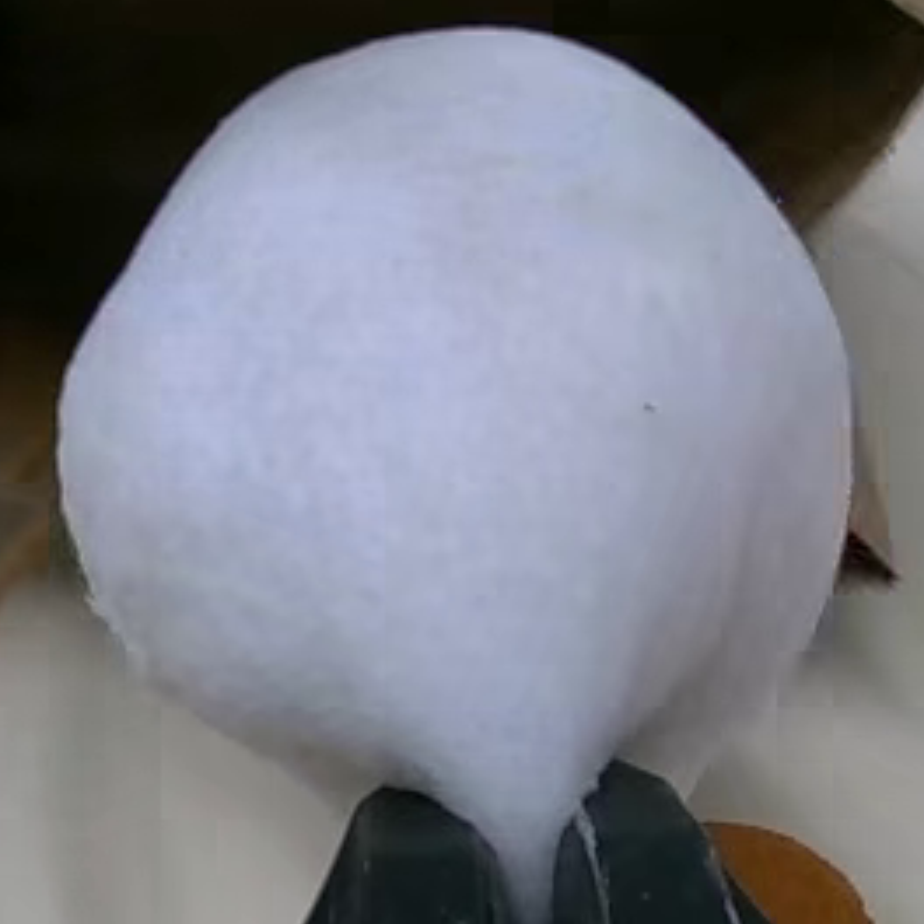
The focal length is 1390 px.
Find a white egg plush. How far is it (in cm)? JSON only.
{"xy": [460, 404], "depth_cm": 8.8}
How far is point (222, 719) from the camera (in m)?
0.101
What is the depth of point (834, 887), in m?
0.110
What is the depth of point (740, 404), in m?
0.096
